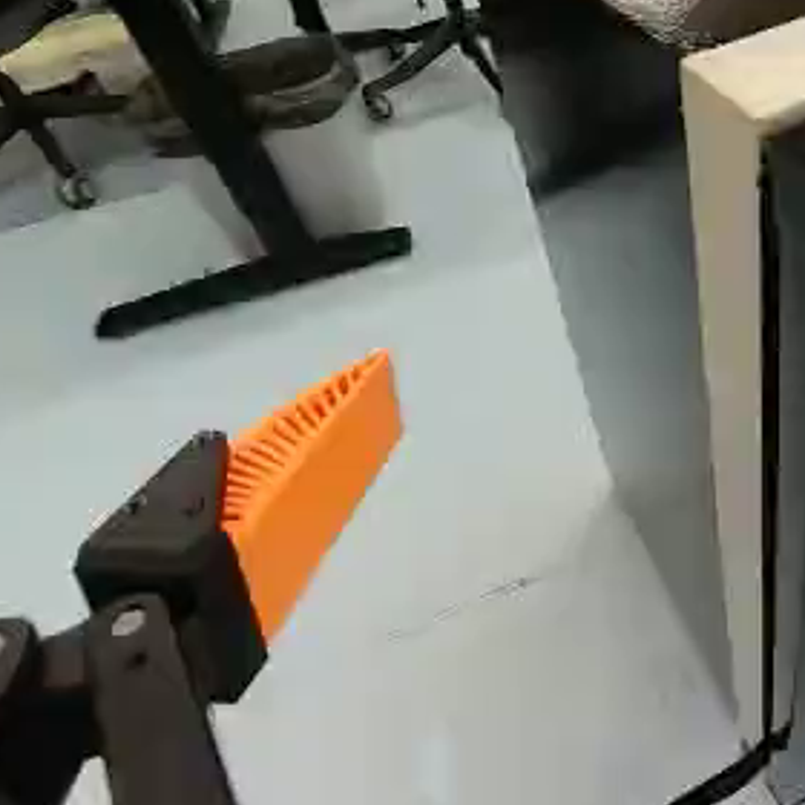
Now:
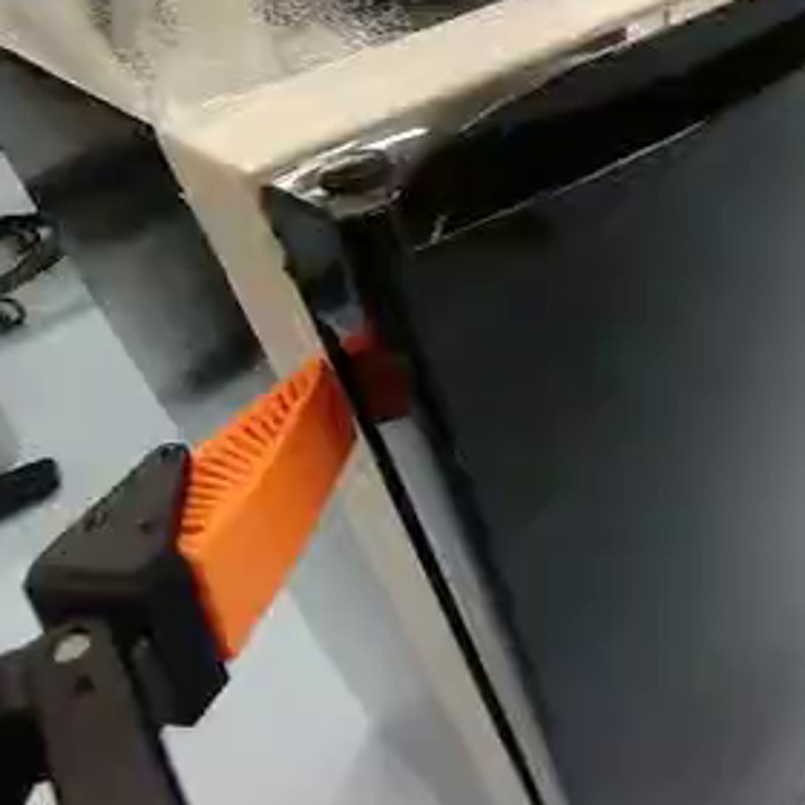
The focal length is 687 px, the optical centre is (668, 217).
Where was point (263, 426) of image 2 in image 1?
moved
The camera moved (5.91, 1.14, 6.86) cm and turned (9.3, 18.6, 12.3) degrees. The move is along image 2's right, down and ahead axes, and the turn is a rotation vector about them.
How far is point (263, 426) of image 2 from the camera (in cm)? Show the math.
In image 1: it moved, so can't triangulate
Depth ≈ 14.0 cm
